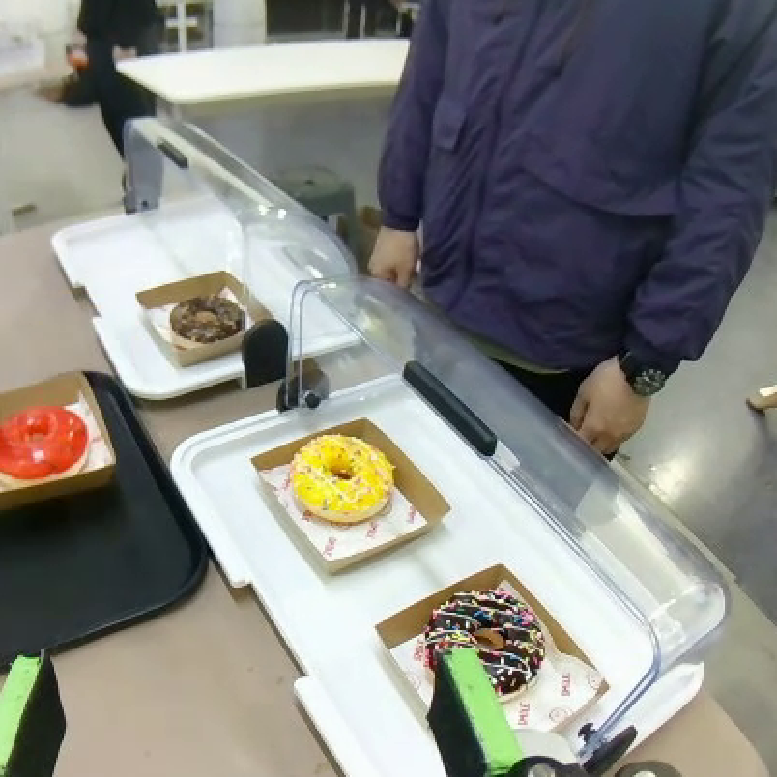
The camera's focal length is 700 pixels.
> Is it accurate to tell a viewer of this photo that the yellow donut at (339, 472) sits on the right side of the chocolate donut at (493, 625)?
No.
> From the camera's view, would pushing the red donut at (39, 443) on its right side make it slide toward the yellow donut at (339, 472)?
No.
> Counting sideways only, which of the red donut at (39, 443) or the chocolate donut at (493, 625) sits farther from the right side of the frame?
The red donut.
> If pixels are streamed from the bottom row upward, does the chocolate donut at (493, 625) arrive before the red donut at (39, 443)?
Yes.
